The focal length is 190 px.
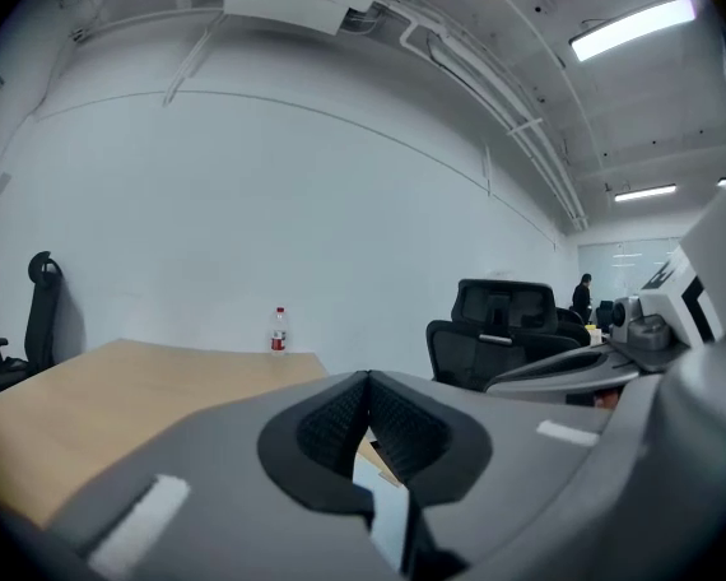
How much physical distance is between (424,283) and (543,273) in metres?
2.664

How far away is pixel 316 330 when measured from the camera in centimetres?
97.0

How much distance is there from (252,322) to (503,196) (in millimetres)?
2665

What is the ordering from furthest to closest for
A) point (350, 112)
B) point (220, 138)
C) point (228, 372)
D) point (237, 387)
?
point (350, 112) → point (220, 138) → point (228, 372) → point (237, 387)

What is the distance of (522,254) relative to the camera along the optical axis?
1.973 meters

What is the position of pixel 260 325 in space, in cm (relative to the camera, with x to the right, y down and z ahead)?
(-48.8, 17.1, 85.8)

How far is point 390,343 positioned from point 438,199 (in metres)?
1.113

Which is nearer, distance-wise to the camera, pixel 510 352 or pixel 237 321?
pixel 510 352

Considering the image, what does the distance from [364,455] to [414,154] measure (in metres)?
1.663

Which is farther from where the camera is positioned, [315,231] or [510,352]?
[315,231]

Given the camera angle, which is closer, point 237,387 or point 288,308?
point 237,387

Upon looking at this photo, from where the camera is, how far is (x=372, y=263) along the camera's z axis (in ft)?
3.582

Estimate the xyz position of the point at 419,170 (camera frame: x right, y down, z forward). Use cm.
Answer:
(41.4, -88.8, 122.9)

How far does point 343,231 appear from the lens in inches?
39.80

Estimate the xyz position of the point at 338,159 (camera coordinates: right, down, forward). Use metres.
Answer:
(-0.151, -0.758, 0.976)

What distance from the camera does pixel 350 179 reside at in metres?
1.014

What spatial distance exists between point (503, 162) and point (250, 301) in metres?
3.092

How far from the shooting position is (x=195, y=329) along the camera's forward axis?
28.68 inches

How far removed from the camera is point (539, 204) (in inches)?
93.11

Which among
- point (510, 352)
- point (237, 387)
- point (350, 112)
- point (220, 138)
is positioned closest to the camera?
point (510, 352)

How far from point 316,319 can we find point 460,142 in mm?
2065

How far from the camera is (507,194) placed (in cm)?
182.2

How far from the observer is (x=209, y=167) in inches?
27.68
